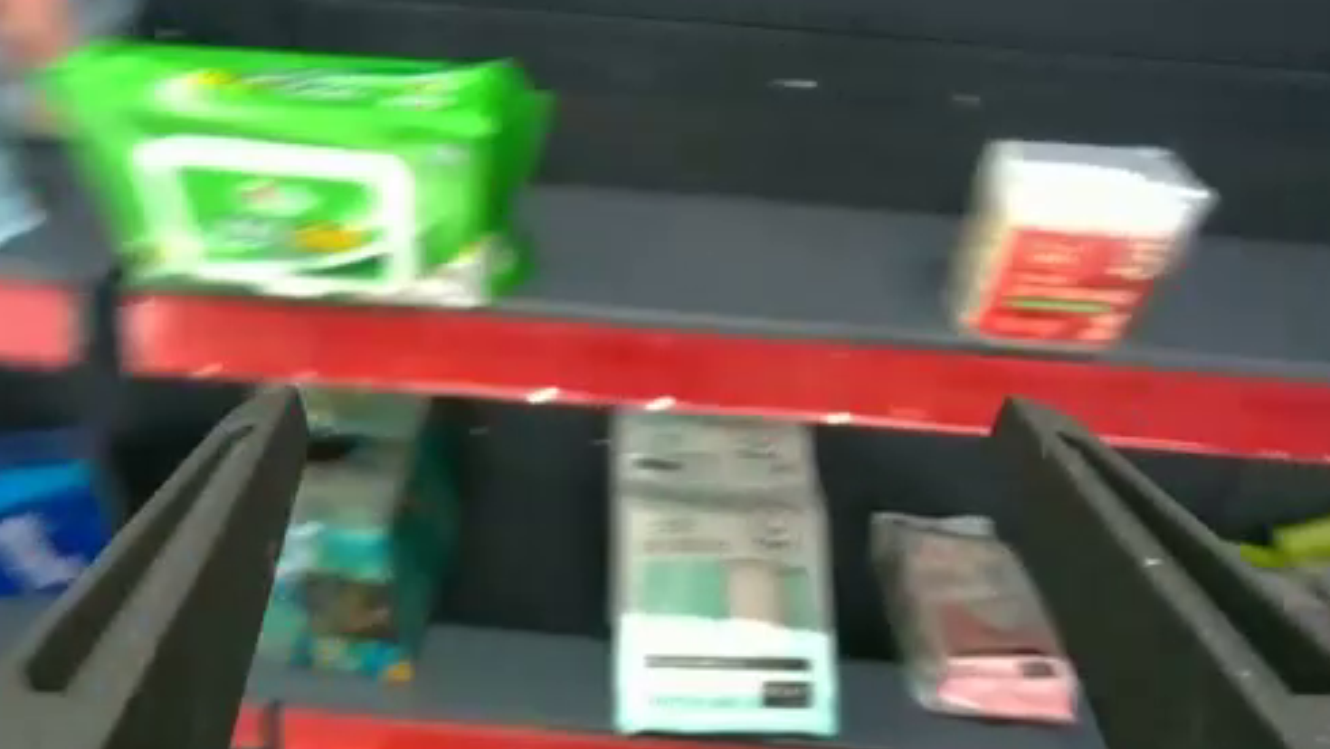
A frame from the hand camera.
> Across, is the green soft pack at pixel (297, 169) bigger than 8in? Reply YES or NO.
NO
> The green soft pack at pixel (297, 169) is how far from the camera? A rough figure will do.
0.38m
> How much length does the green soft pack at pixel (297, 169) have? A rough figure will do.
0.20m
